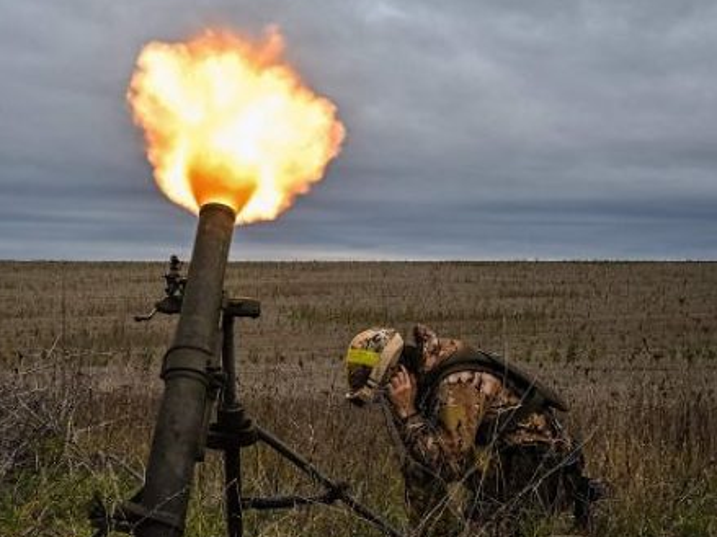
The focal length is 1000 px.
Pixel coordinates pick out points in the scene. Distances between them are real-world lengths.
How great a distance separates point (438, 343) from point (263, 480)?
2.52m

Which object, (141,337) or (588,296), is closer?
(141,337)

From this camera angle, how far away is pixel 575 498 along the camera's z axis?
6.44 meters

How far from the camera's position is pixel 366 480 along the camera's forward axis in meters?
7.96

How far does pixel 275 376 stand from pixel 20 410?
8.85 meters

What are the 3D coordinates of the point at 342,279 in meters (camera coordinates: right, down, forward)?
(-0.72, 0.50, 43.25)

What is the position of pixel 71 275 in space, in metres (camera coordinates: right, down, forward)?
(-13.90, 0.30, 47.37)

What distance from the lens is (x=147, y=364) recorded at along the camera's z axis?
1828 cm

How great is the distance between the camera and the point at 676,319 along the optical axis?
2664 centimetres

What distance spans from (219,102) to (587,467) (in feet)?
14.7

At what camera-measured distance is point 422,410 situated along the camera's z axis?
6.23 metres

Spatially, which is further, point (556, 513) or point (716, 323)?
point (716, 323)

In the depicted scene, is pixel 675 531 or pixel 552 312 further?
pixel 552 312

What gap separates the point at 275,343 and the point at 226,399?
16.7 meters

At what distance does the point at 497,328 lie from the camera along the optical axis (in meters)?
24.8

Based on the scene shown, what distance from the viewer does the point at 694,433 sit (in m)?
9.58

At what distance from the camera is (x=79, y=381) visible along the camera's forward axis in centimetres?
957

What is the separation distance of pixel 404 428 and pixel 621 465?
2705mm

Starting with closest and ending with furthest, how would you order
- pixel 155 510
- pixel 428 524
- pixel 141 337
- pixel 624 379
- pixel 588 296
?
1. pixel 155 510
2. pixel 428 524
3. pixel 624 379
4. pixel 141 337
5. pixel 588 296

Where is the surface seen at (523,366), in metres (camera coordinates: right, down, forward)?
(2.85, 1.71, 17.64)

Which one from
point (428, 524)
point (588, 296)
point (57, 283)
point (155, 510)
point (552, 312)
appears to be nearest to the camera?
point (155, 510)

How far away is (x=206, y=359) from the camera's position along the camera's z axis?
5.26m

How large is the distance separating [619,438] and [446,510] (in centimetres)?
375
